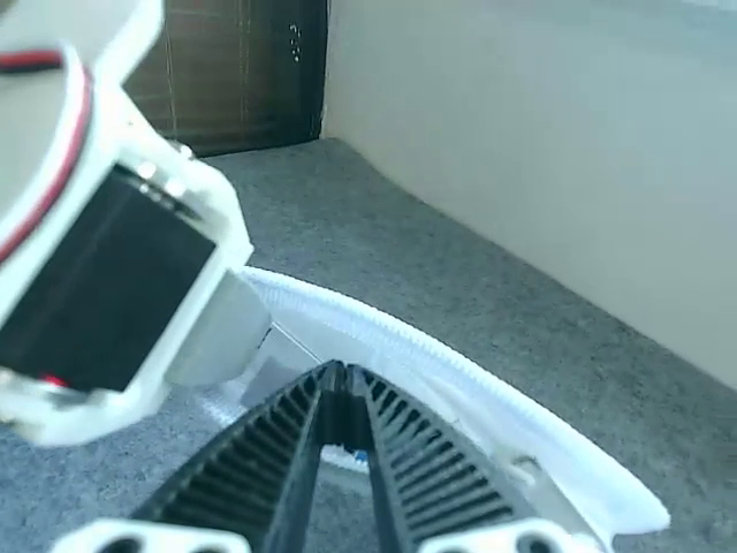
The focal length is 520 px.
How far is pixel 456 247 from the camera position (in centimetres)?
48.1

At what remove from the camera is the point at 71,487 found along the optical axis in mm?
262

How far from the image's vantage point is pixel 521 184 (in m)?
0.497

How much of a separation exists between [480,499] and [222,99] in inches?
26.30

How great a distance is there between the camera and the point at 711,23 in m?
0.342

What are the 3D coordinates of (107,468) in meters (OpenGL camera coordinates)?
(-0.144, -0.100, -0.273)

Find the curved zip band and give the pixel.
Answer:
(461, 381)

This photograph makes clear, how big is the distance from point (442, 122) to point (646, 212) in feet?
0.763

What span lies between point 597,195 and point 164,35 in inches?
19.47

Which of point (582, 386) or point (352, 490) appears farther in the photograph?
point (582, 386)

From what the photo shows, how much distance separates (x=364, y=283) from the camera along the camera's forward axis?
421 mm

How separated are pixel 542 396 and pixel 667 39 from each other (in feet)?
0.871

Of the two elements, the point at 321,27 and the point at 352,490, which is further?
the point at 321,27

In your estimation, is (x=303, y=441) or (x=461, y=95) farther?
(x=461, y=95)

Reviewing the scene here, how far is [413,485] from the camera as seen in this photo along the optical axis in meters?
0.088

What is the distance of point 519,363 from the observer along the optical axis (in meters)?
0.370

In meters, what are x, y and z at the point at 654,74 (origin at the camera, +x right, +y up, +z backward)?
(0.199, 0.149, -0.381)

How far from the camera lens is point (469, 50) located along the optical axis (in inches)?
19.81
